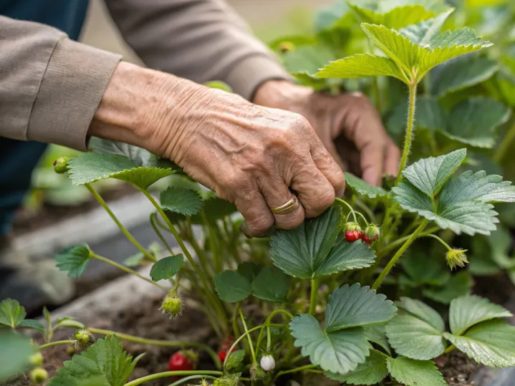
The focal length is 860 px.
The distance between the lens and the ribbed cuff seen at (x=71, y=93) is 0.665 m.
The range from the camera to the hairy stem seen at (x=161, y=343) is 0.708 m.
